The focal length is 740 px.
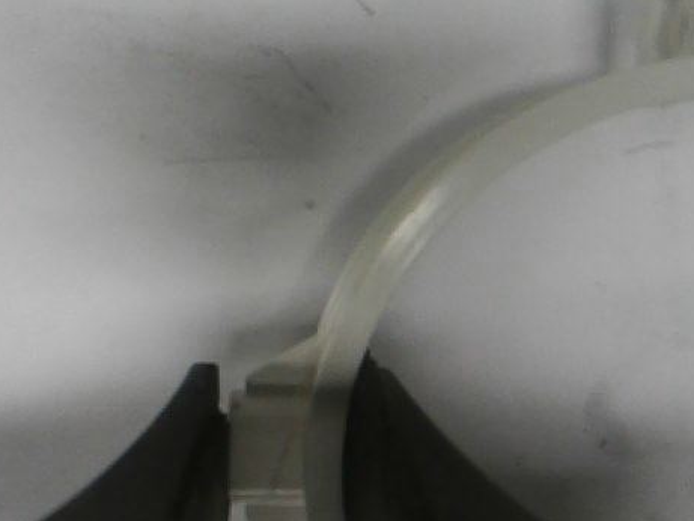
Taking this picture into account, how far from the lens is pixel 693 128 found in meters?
0.15

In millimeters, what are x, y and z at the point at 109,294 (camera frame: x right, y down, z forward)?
(-44, 6, 134)

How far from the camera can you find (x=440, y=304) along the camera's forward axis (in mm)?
145

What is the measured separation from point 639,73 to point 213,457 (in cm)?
9.0

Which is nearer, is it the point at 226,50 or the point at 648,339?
the point at 226,50

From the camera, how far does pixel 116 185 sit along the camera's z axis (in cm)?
13.2

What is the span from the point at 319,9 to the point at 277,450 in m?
0.08

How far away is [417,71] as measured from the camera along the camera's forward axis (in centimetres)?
13.8

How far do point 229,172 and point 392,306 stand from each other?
0.132ft

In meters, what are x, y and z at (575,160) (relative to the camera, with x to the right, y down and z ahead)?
(0.044, -0.019, 0.145)

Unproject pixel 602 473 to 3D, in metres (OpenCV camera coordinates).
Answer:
(0.051, 0.043, 0.155)

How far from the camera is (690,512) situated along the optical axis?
0.16 meters

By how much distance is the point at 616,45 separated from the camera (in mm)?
143

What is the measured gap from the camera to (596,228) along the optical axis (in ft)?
0.49

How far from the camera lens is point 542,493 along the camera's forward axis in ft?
0.50

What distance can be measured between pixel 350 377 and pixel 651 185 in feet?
0.24

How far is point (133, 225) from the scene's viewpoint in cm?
13.3

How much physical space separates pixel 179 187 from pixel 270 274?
0.076 feet

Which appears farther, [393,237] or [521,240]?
[521,240]

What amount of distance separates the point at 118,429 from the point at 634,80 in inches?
4.28
